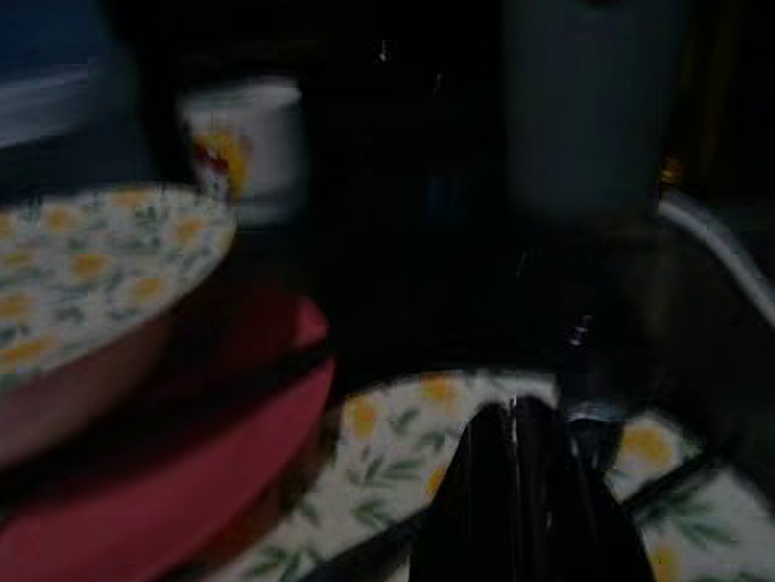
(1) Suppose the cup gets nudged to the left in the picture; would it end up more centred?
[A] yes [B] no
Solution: B
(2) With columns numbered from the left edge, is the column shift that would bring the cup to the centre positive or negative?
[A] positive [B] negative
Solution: A
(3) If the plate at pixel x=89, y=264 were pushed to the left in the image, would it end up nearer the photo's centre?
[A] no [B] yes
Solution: A
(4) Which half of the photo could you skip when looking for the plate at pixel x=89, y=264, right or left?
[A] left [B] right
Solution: B
